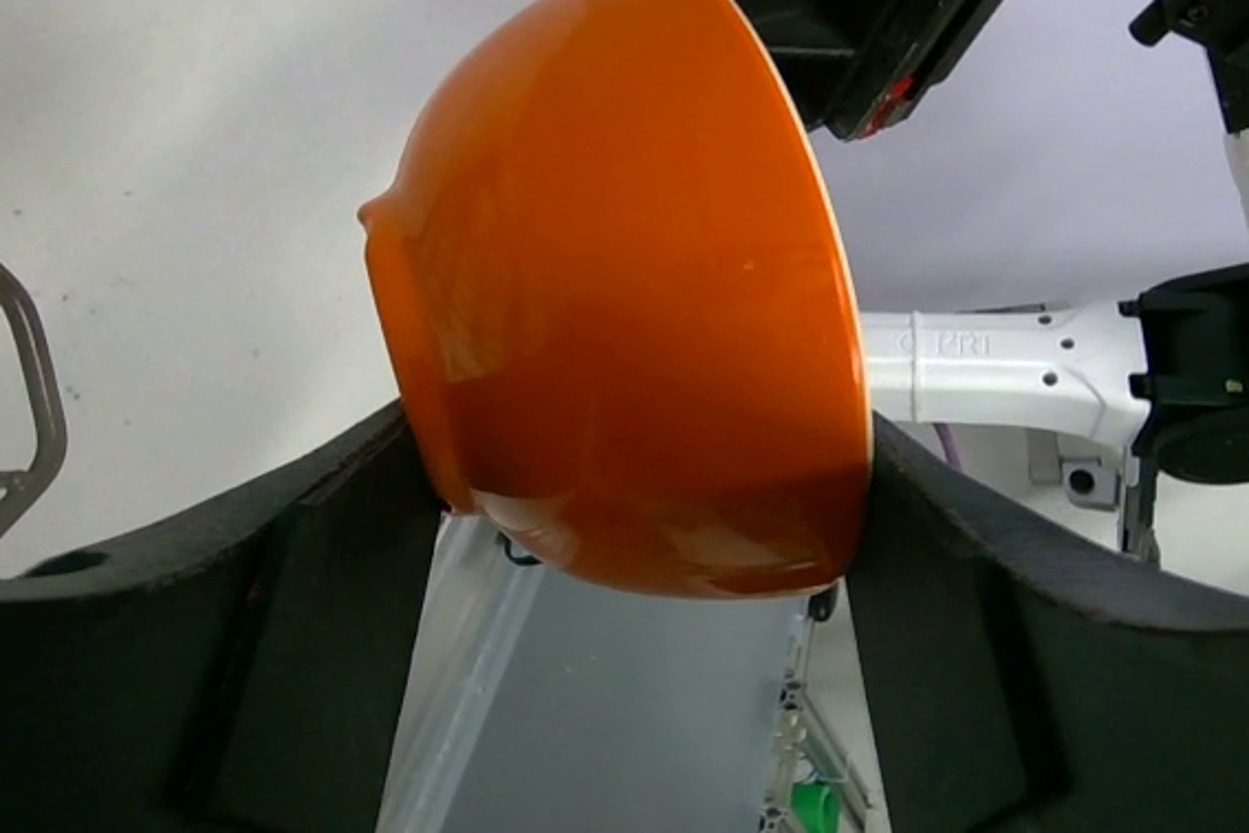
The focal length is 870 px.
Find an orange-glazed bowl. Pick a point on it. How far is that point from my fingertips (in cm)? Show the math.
Where the fingertips would meet: at (643, 412), depth ≈ 14.9 cm
Orange-glazed bowl: at (609, 269), depth ≈ 10.7 cm
Forward = object depth - fingertip depth = 10.7 - 14.9 = -4.2 cm
Right of the fingertips ≈ -0.3 cm
Down from the fingertips ≈ -2.3 cm
Total distance = sqrt(forward^2 + right^2 + down^2) = sqrt((-4.2)^2 + (-0.3)^2 + (-2.3)^2) = 4.8 cm
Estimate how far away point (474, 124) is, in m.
0.12
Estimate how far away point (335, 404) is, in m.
0.40
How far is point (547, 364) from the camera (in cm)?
11.1
